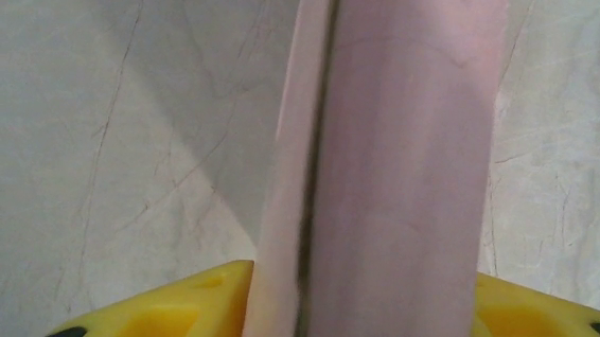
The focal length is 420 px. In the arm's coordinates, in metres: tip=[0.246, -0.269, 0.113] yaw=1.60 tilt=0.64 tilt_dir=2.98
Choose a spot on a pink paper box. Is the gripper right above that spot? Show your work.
Pink paper box: pixel (403, 137)
Where the gripper would land: (336, 283)
Gap right in the image ≈ 0.005 m
Gap up in the image ≈ 0.028 m
Image right, in the arm's axes = (cos(yaw), sin(yaw)) = (cos(1.60), sin(1.60)) = (-0.029, 1.000)
Image up, in the arm's axes = (-sin(yaw), cos(yaw)) = (-1.000, -0.029)
Move = gap right × image right + gap up × image up = 0.005 × (-0.029, 1.000) + 0.028 × (-1.000, -0.029) = (-0.028, 0.004) m
Target = tip + move = (0.246, -0.269) + (-0.028, 0.004) = (0.218, -0.265) m
Distance to move = √((-0.028)² + 0.004²) = 0.028 m
Lined up (within 0.02 m)? 0.028 ≥ 0.02, so no
